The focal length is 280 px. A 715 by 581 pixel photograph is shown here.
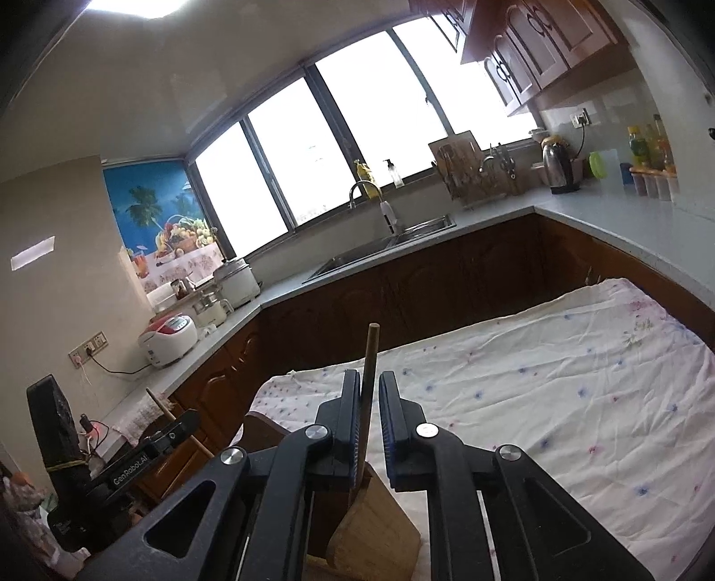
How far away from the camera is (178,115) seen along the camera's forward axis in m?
1.249

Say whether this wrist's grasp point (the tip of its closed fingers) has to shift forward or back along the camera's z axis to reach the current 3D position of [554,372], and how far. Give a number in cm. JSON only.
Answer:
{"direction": "forward", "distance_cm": 15.4}

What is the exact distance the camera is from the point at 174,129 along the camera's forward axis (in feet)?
4.513

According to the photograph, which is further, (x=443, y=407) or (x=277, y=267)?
(x=277, y=267)

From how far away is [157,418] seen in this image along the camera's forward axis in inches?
28.02

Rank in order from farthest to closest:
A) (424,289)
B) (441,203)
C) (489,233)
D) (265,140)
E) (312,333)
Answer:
(265,140), (441,203), (312,333), (424,289), (489,233)

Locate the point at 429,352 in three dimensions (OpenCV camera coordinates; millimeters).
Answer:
(109, 76, 441)

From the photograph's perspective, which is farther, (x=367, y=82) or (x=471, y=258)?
(x=367, y=82)

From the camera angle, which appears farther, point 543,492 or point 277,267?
point 277,267

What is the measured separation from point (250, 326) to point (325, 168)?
118.2 cm

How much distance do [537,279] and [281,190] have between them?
5.835 ft

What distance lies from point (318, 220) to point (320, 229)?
0.067 m

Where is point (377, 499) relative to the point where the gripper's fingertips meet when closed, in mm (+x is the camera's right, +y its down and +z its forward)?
(8, 83, 10)

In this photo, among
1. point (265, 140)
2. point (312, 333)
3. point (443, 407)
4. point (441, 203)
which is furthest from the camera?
point (265, 140)

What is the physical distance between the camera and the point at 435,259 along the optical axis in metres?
1.114

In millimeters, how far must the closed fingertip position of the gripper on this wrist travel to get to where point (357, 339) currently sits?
1230

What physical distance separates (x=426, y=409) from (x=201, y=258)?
82.74 inches

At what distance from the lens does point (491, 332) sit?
41.0cm

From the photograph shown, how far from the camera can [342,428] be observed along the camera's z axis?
81 millimetres

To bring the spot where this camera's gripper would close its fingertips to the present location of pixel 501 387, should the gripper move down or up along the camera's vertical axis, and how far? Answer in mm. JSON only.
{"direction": "down", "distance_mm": 69}

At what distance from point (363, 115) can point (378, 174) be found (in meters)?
0.449

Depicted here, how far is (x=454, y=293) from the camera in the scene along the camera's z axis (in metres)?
1.152

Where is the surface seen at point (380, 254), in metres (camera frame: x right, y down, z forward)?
(0.075, -0.227, 1.197)

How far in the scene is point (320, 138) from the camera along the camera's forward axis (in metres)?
1.644

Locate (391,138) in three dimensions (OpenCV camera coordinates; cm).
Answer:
(18.7, -108.9, 154.7)

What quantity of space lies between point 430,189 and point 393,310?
0.802 metres

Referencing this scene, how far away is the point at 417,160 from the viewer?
1.569 metres
